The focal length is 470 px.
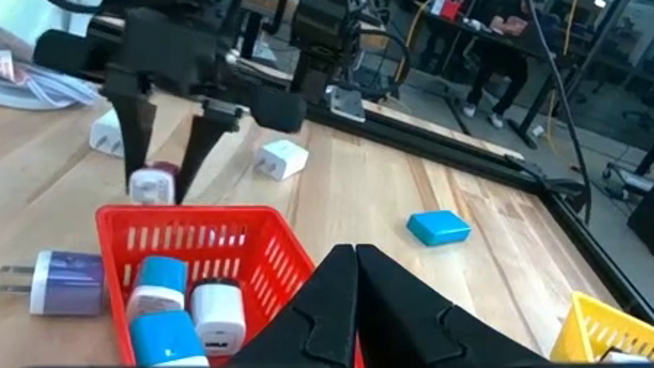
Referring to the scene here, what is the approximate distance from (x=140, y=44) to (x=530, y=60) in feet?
13.79

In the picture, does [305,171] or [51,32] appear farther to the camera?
[305,171]

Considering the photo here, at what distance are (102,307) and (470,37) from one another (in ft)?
13.41

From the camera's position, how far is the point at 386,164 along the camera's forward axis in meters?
0.61

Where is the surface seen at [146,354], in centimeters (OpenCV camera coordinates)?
(-8.5, 8.0, 22.0)

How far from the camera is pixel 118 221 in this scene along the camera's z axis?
0.26 metres

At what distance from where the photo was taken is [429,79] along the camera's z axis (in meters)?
4.21

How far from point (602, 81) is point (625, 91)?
0.675 feet

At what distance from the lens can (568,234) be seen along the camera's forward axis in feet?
1.98

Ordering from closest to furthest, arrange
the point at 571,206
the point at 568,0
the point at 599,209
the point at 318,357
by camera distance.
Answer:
1. the point at 318,357
2. the point at 571,206
3. the point at 599,209
4. the point at 568,0

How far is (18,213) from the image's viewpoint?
317mm

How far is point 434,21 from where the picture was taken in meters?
3.96

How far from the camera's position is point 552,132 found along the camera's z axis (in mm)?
4089

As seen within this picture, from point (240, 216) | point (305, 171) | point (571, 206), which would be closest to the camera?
point (240, 216)

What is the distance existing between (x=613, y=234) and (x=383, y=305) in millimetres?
3406

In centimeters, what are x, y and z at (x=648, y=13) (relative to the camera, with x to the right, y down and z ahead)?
(267.2, -141.2, 396.2)

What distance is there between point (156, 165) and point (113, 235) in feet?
0.32

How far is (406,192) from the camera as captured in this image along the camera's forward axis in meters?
0.56

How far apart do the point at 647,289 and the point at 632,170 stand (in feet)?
5.81

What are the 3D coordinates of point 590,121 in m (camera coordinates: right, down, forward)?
(2.381, -0.562, 4.316)

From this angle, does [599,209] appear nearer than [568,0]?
Yes

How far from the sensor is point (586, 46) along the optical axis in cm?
412.3

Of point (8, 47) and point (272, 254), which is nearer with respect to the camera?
point (272, 254)
